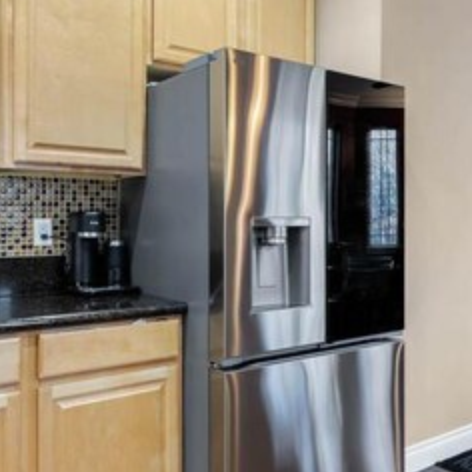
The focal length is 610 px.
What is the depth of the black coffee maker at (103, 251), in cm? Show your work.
Edge pixels: (97, 209), (97, 294)
Physical size ≈ 34.0 cm
Apparent size = 294 − 209 = 85 px
Depth = focal length × physical size ÷ apparent size = 610 × 34.0 ÷ 85 = 244.0 cm
